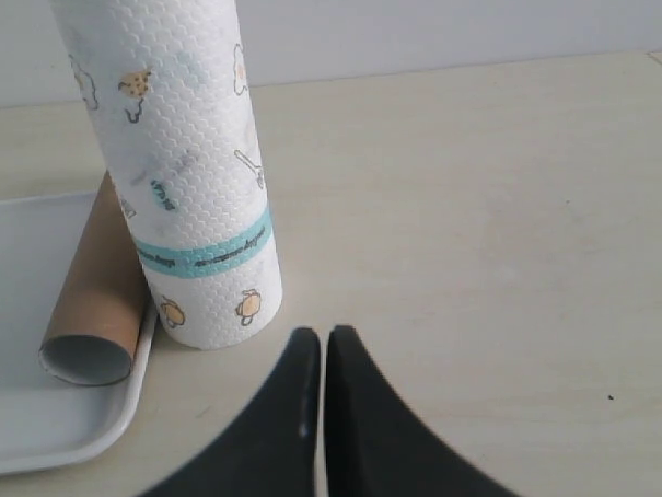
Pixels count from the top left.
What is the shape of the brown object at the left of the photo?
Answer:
The brown object is a hollow cylinder with an open end.
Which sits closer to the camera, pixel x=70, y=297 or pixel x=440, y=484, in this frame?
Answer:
Pixel x=440, y=484
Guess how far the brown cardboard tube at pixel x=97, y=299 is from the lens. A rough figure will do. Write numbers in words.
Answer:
Thirty-two centimetres
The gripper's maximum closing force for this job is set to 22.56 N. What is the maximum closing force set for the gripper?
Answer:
22.56 N
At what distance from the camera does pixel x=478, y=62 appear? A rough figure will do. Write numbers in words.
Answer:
Sixty-four centimetres
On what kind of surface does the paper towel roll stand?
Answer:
A pale wood-look tabletop
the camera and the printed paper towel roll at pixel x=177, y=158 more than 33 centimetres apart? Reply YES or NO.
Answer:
NO
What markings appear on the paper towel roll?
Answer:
The roll bears small cartoon-like drawings and a light blue band with dark lettering.
